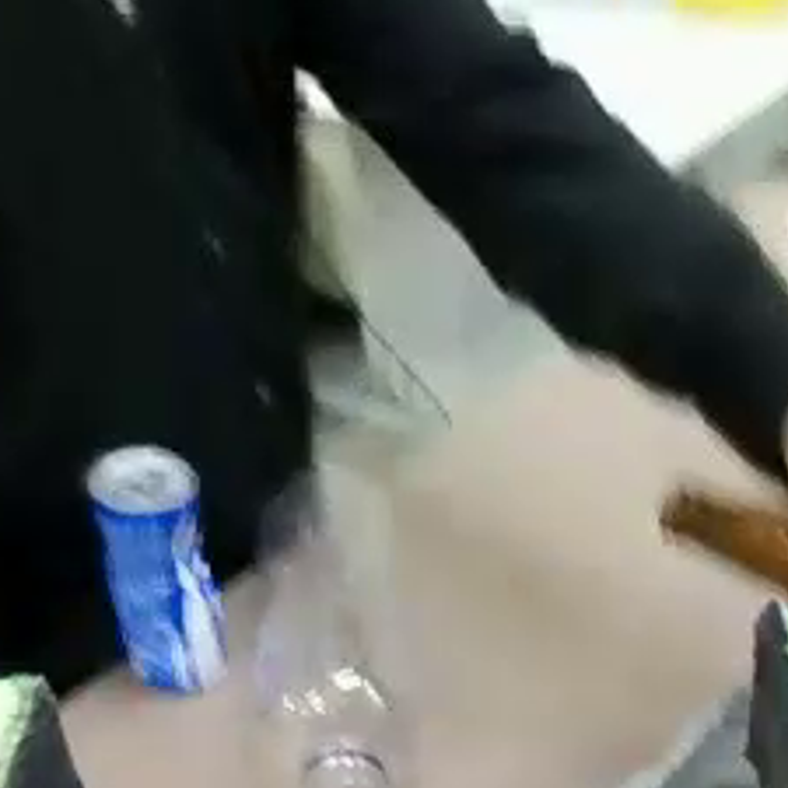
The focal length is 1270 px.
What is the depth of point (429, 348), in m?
2.43
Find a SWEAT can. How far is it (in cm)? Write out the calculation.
Location: (166, 593)
Edge pixels: (108, 580), (205, 562)
Size in the image = √((205 - 108)² + (580 - 562)²) = 99 px
Real size ≈ 5.1 cm
Distance from the camera = focal length × real size / size in the image = 1270 × 5.1 / 99 = 65.4 cm
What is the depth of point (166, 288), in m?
0.67
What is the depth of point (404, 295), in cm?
237.6
